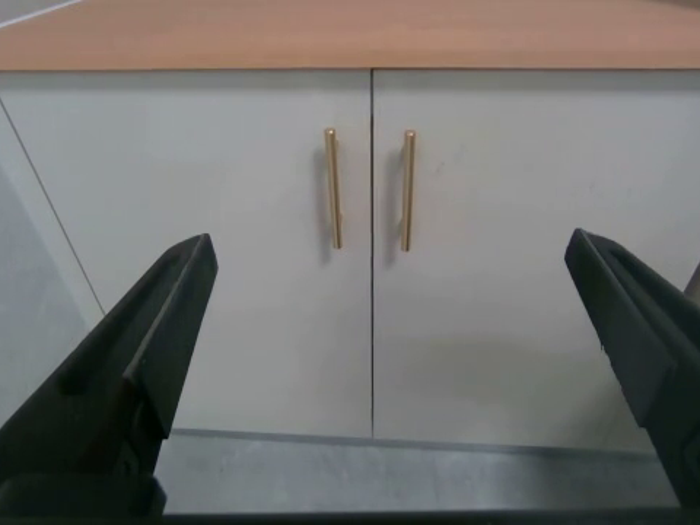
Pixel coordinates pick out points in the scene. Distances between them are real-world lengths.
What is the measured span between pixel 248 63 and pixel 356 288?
11.93 inches

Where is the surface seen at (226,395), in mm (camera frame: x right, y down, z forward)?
(-209, 225, 797)

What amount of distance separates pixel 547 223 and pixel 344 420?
484 millimetres

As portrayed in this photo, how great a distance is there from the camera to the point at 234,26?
0.527 meters

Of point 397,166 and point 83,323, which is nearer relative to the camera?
point 397,166

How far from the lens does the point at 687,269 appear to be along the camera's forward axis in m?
0.570

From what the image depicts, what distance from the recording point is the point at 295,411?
2.667 feet

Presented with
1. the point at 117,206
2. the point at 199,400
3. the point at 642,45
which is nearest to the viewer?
the point at 642,45

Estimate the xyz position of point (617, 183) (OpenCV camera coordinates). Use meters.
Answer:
(0.289, -0.086, 0.507)

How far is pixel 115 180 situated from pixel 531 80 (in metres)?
0.464

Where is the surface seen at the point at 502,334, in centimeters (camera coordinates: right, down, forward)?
(21.3, 10.2, 66.3)

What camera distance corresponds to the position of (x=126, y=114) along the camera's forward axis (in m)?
0.503

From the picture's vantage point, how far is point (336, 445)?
37.17 inches

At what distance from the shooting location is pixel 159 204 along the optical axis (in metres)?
0.571

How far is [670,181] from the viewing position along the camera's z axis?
19.75 inches

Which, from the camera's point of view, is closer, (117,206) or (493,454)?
(117,206)

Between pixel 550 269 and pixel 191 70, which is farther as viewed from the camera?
pixel 550 269

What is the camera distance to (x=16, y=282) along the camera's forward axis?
59.0 centimetres

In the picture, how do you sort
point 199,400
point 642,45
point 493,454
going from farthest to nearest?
point 493,454
point 199,400
point 642,45

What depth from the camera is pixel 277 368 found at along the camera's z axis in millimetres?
743

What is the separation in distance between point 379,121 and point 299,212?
14.5 centimetres

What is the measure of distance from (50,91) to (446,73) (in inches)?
16.02

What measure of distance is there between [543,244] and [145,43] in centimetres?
48.7
